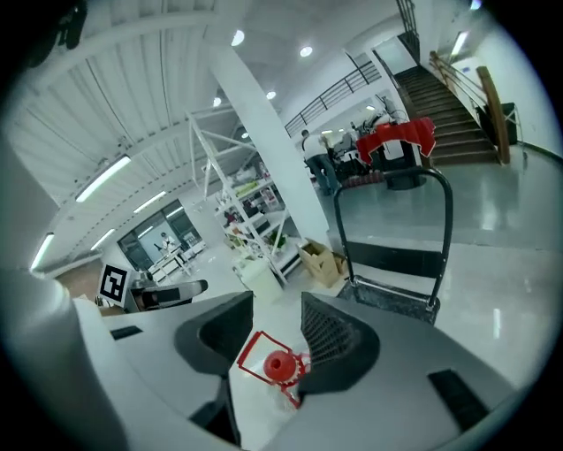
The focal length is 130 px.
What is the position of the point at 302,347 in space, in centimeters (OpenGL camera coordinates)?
(15.4, -84.2, -72.4)

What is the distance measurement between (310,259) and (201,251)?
5.44 meters

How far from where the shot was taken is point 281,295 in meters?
1.26

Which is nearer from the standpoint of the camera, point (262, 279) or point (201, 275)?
point (262, 279)

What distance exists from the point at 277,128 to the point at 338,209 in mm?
935

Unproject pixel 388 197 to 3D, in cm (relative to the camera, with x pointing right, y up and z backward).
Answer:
(133.9, 35.3, -140.7)

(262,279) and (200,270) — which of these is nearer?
(262,279)

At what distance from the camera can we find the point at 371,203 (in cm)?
152.2

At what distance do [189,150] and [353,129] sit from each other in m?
4.25

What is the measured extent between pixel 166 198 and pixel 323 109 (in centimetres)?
805.8

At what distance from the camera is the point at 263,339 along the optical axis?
882 mm

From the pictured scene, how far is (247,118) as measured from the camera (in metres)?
1.01

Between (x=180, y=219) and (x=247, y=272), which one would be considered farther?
(x=180, y=219)

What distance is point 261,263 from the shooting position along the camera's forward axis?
1239 mm

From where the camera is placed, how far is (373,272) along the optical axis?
963 millimetres

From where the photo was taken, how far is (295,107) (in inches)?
231.79

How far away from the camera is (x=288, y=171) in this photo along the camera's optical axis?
1.15 meters

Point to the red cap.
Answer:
[277,365]
